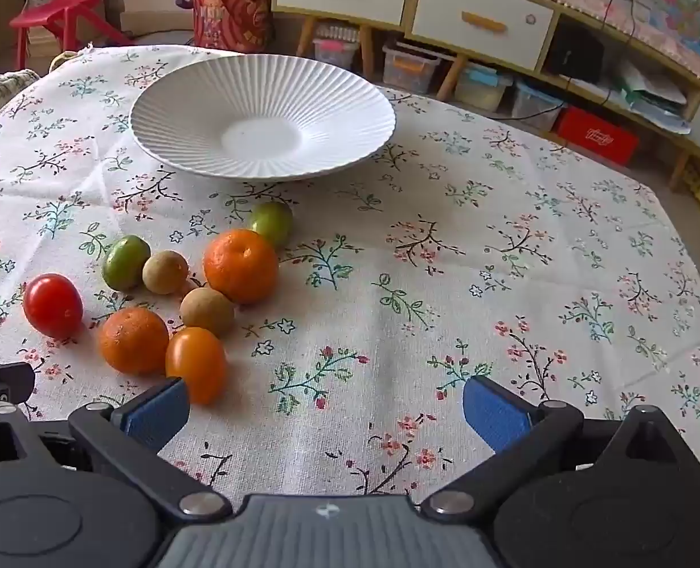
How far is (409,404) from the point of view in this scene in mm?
212

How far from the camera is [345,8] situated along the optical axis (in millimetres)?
978

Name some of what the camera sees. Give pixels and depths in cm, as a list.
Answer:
- orange tomato (196,364): 18.0 cm
- red tomato (52,305): 18.0 cm

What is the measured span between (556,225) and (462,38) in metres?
0.89

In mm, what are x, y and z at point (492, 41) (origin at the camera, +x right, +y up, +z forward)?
(390, 646, 957)

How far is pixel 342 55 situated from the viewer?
1.13 m

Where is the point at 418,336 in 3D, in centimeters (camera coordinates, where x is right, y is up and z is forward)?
(4.0, -3.0, 24.0)

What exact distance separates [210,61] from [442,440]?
0.37 metres

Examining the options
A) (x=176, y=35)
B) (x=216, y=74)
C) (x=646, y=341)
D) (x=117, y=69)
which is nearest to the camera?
(x=646, y=341)

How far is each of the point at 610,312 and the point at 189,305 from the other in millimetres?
291

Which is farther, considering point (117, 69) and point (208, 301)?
point (117, 69)

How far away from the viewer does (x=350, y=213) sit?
293mm

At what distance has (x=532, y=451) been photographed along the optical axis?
0.07 metres

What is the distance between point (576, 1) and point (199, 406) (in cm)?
126.1

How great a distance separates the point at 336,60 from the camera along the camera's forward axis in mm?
1141

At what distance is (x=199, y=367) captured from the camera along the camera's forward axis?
18.0 cm

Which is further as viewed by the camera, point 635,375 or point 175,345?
point 635,375

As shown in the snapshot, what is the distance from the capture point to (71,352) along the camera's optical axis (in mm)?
192
